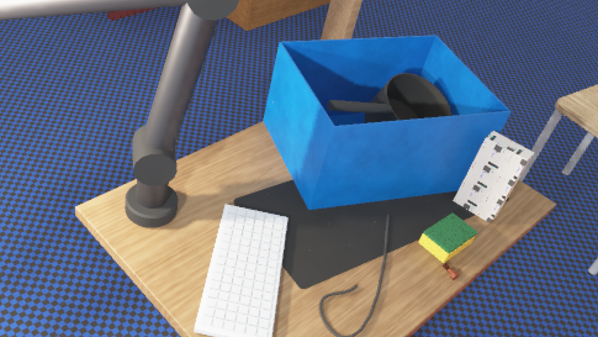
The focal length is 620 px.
deeper of the sponge located at (x=448, y=237) and the point at (x=179, y=301)	The sponge located at (x=448, y=237)
distant one of the box located at (x=492, y=175), the keyboard located at (x=243, y=278)	The box
which nearer the point at (x=37, y=203) or the point at (x=342, y=27)	The point at (x=37, y=203)
the point at (x=349, y=99) or the point at (x=144, y=187) farther away	The point at (x=349, y=99)
distance from camera to the point at (x=278, y=266)	1.16 meters
